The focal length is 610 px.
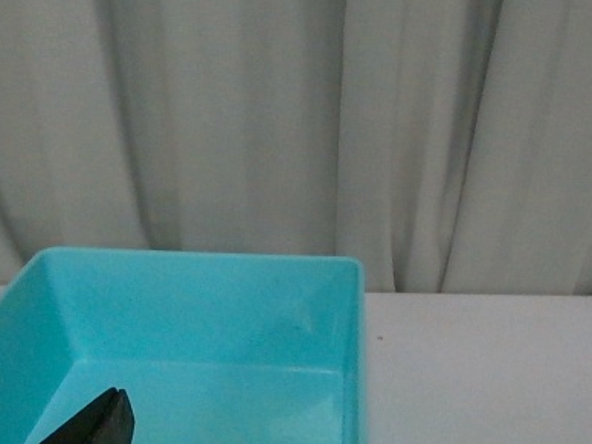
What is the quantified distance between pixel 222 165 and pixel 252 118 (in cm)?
4.9

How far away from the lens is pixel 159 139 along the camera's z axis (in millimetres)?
516

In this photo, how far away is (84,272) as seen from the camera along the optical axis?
47.0 centimetres

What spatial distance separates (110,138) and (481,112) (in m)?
0.30

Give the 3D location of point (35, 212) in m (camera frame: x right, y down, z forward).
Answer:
(-0.240, -0.008, 0.569)

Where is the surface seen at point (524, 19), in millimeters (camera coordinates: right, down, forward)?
(164, -145, 442)

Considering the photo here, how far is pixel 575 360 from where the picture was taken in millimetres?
502

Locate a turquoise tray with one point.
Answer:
(353, 394)

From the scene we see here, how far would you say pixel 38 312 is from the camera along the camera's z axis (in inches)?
17.92

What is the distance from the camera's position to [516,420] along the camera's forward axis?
0.44 metres

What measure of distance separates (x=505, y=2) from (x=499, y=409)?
0.30m

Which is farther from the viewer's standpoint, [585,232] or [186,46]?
[585,232]

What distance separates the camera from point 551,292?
584 mm

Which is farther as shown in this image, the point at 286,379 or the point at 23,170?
the point at 23,170

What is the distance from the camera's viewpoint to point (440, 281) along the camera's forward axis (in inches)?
23.09

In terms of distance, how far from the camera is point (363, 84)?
1.538 ft

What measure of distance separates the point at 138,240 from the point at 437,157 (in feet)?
0.90
